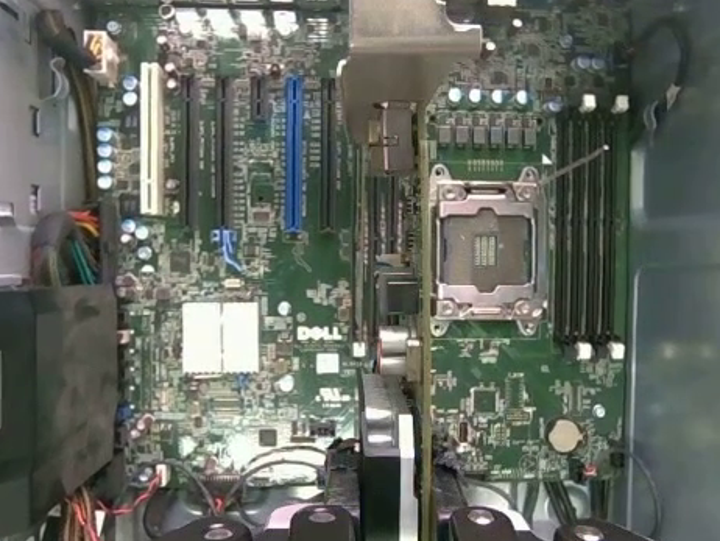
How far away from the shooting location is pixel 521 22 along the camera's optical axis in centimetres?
37.2

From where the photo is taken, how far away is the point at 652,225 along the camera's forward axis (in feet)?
1.179

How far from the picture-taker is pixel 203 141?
363 millimetres

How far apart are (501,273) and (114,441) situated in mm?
249

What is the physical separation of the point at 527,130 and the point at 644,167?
74 millimetres

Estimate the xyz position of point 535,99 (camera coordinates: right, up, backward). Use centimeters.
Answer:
(10.7, 10.5, -37.5)

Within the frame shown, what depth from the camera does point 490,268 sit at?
0.372 meters

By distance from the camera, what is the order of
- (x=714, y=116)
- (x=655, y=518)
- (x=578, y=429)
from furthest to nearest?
1. (x=578, y=429)
2. (x=655, y=518)
3. (x=714, y=116)

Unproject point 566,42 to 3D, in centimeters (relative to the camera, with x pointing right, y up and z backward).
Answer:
(12.6, 13.9, -37.6)

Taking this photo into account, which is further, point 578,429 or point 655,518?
point 578,429

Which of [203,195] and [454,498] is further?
[203,195]

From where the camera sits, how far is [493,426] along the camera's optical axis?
376mm

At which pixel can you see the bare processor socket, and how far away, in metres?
[487,251], 0.372 metres

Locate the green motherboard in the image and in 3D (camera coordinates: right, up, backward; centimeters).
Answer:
(253, 306), at (-6.3, -2.1, -36.1)

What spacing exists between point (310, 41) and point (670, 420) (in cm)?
29.7

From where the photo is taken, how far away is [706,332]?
0.301 metres

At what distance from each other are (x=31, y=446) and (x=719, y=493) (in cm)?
30.5

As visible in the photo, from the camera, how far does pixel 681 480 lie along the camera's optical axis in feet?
1.047

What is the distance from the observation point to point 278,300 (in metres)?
0.366
